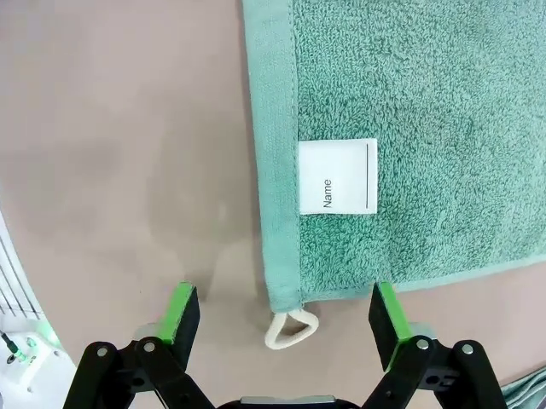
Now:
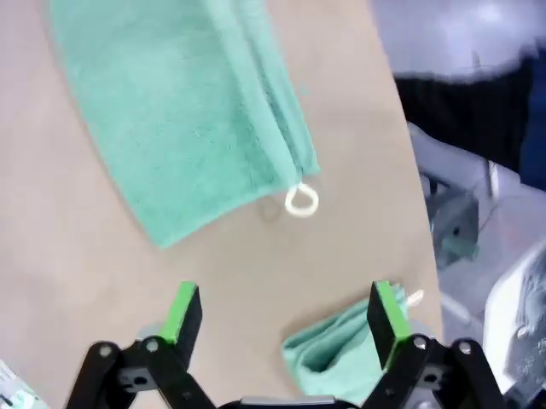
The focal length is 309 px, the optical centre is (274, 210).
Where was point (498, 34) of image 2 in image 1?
out of view
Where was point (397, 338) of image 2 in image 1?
on the gripper
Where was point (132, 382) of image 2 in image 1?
on the gripper
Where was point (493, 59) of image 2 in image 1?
out of view
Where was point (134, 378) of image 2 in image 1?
on the gripper
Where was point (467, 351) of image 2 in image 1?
on the gripper
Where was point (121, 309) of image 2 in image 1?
hidden
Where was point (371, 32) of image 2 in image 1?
out of view
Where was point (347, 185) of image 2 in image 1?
out of view
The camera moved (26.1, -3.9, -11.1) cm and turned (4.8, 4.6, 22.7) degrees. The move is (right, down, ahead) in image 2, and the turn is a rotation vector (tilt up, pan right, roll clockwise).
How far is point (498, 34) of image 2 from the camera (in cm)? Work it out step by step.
Match in image 1: out of view, so can't triangulate
Depth ~ 132.4 cm
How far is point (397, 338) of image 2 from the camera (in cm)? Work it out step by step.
Match in image 1: it moves with the camera, so can't triangulate
Depth ~ 10.2 cm
